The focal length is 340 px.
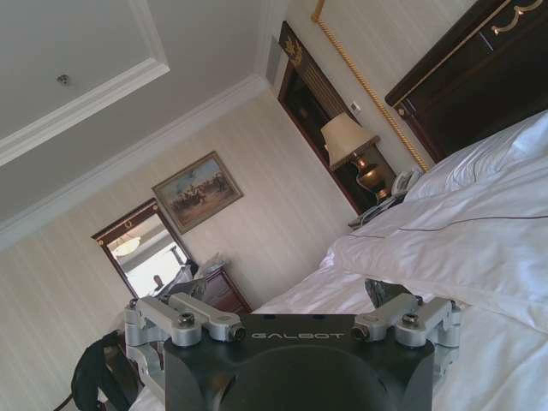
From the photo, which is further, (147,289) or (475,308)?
(147,289)

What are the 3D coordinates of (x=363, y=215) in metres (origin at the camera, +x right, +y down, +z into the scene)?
(0.684, 0.052, 2.457)

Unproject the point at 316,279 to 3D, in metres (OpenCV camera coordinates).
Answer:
(0.221, 0.341, 1.603)

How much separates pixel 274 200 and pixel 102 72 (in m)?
2.077

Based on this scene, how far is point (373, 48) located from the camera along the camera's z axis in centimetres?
208.6

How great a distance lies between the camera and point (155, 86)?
116.34 inches

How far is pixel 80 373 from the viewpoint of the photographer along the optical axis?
2.630 meters

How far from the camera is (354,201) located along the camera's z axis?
12.500 feet

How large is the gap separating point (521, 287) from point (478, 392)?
6.60 inches

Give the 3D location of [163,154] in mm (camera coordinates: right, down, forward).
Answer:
(-1192, -605, 3765)

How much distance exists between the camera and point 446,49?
1570 millimetres

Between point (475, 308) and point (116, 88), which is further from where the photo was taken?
point (116, 88)

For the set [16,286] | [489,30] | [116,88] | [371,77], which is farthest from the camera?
[16,286]

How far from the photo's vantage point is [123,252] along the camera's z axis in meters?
3.528

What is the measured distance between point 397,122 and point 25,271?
381.7 cm

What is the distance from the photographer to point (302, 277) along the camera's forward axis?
12.234ft

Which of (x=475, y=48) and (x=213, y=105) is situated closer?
(x=475, y=48)

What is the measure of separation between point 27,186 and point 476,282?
143.87 inches

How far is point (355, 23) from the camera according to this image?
2.095 metres

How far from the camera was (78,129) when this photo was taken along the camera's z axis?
2.812 meters

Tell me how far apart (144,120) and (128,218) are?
1.048 metres

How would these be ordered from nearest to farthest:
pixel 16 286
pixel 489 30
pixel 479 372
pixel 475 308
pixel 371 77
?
1. pixel 479 372
2. pixel 475 308
3. pixel 489 30
4. pixel 371 77
5. pixel 16 286

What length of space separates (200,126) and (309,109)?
126.1cm
